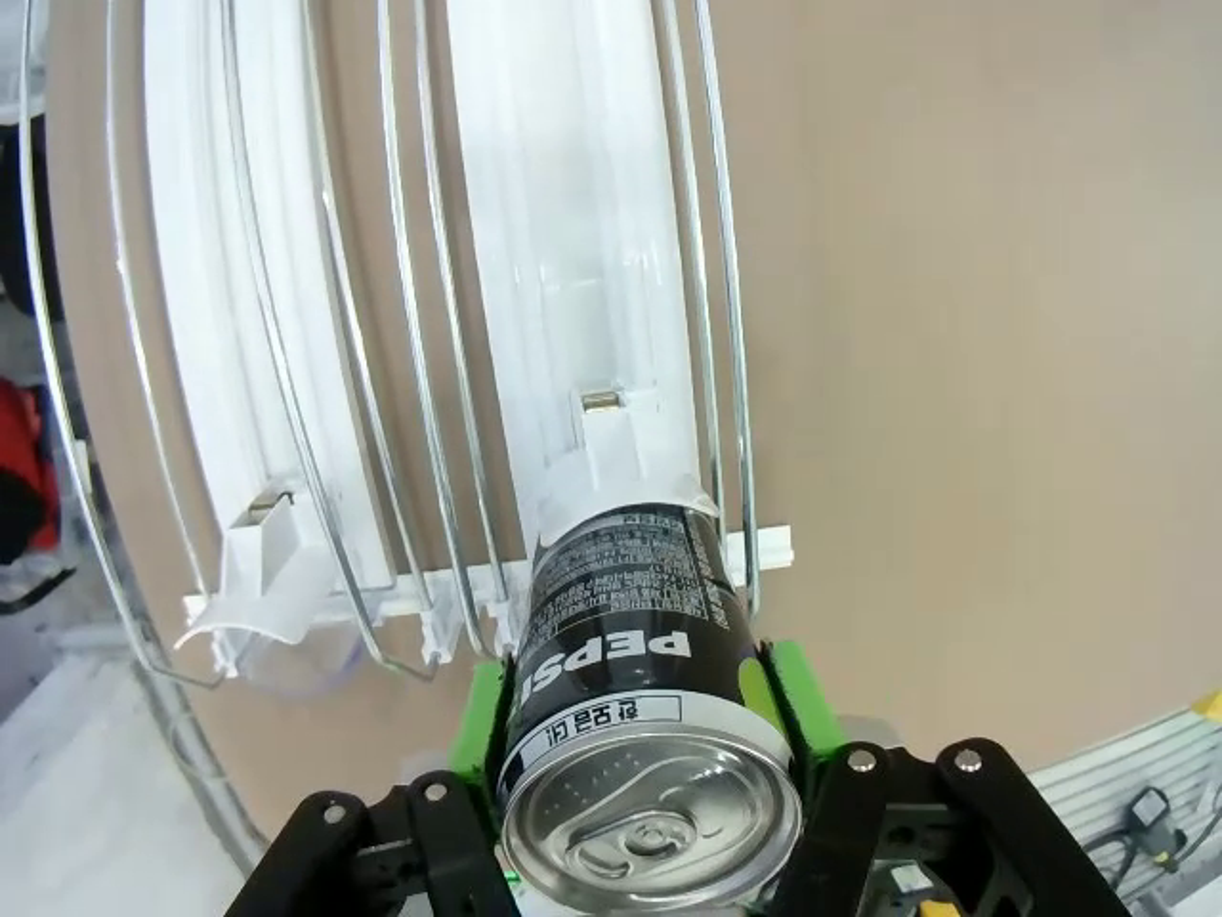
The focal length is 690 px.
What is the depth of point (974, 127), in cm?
20.7
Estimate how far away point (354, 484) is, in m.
0.231
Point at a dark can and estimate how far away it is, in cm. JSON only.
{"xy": [646, 793], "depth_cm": 10.5}
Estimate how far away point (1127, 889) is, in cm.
61.7
